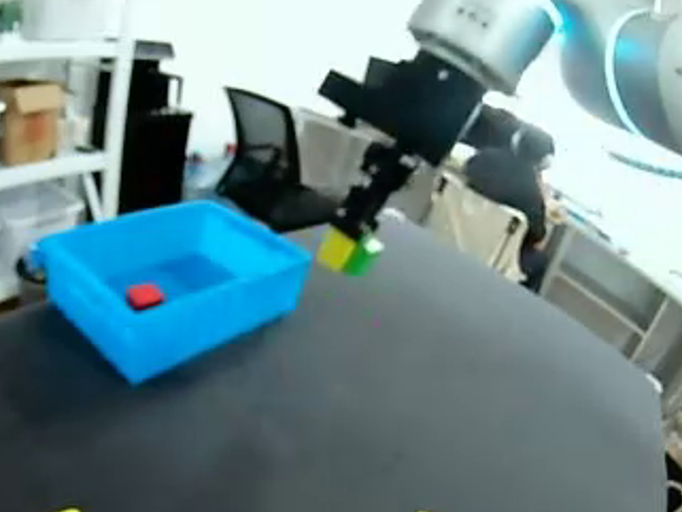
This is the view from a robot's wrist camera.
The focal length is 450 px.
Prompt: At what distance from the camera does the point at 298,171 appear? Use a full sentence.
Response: Relative to the camera, the point at 298,171 sits at a depth of 1.671 metres.

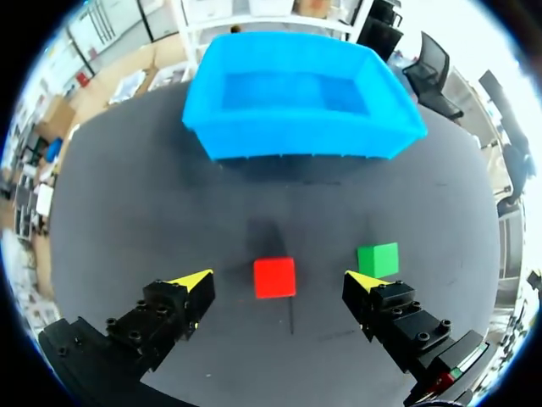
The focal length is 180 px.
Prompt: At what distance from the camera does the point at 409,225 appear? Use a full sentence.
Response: Relative to the camera, the point at 409,225 sits at a depth of 0.178 metres.

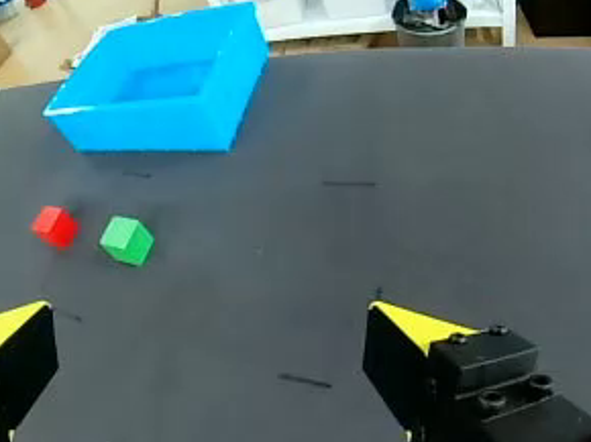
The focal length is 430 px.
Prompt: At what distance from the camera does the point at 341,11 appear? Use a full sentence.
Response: Relative to the camera, the point at 341,11 sits at a depth of 1.451 metres.

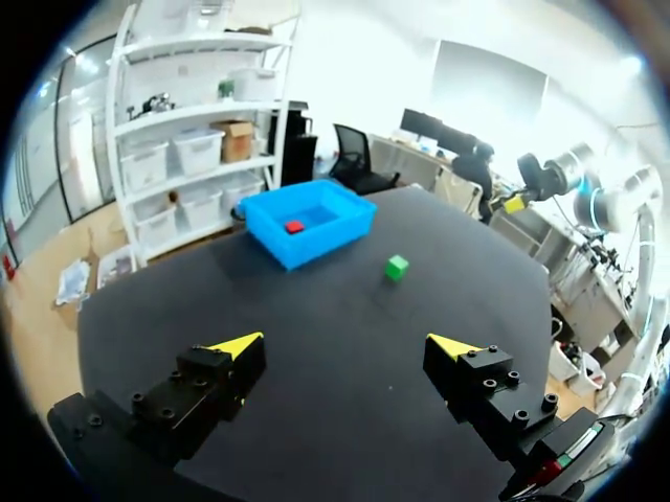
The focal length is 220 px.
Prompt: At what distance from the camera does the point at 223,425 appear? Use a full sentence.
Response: Relative to the camera, the point at 223,425 sits at a depth of 0.159 metres.

